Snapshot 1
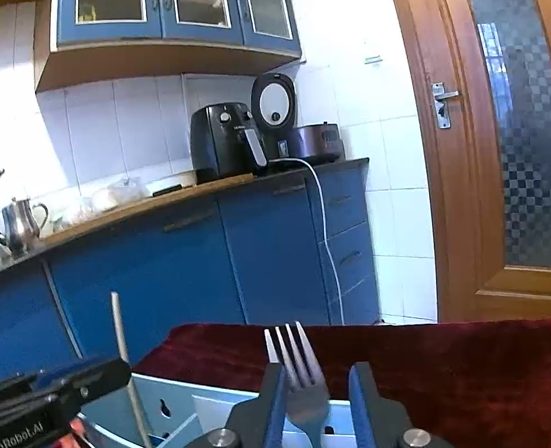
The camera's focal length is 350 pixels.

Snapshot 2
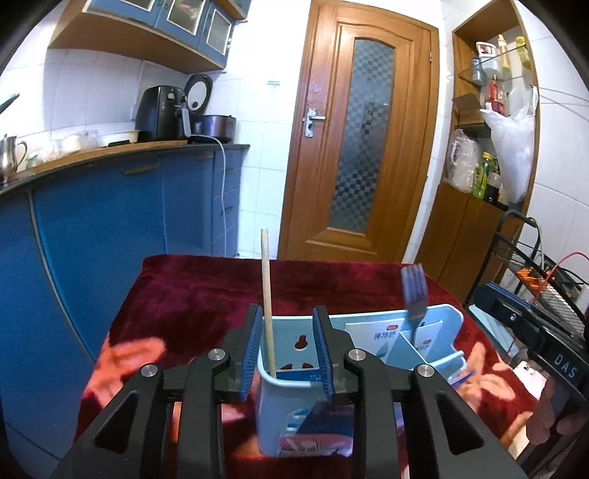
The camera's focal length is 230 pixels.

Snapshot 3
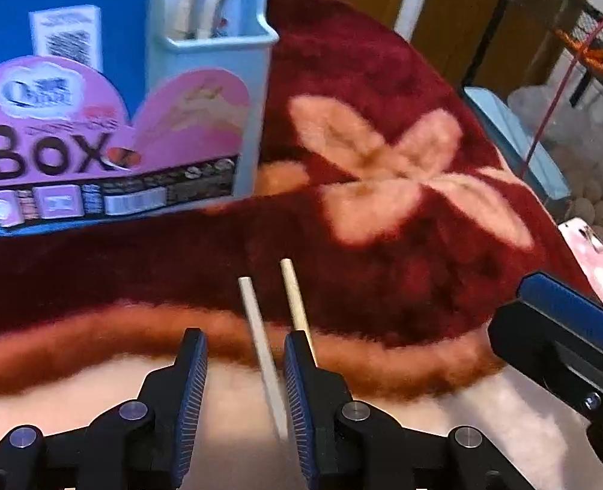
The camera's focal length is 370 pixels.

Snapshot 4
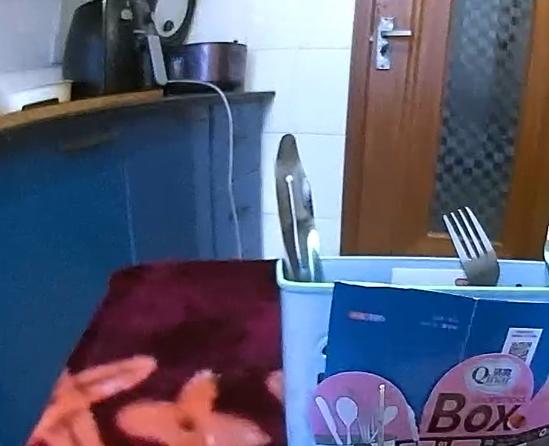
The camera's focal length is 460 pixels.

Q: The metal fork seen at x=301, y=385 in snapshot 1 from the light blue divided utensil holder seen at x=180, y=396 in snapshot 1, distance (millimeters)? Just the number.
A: 86
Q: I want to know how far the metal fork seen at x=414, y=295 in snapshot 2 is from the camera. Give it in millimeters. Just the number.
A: 169
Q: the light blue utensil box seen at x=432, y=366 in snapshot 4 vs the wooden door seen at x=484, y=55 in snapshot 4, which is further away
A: wooden door
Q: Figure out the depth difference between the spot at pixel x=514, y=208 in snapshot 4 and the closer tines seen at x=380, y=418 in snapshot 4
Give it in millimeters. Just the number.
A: 1162
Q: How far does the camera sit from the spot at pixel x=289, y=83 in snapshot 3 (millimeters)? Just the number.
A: 240
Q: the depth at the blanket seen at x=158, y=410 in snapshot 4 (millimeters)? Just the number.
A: 287
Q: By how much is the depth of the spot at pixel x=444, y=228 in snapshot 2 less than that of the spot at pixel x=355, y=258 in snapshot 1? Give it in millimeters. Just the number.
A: 418
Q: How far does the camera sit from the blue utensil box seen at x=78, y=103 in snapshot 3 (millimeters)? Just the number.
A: 98
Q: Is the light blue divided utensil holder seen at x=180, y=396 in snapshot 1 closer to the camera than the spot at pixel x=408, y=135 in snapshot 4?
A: Yes
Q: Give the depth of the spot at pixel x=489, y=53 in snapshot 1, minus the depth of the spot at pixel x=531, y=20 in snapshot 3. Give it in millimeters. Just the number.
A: 494
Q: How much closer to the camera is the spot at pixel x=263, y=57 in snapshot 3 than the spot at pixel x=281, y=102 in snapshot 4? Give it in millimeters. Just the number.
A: 1419
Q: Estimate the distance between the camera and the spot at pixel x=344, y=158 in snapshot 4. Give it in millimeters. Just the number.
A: 1513
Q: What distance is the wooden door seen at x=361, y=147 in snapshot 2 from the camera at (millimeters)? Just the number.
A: 1184
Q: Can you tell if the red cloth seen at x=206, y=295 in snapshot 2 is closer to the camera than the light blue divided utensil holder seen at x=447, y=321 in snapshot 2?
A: No
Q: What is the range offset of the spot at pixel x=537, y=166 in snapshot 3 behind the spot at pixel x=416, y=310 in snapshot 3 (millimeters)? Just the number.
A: 220
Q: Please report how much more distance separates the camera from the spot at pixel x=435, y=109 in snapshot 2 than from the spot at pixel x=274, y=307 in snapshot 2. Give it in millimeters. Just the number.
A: 661
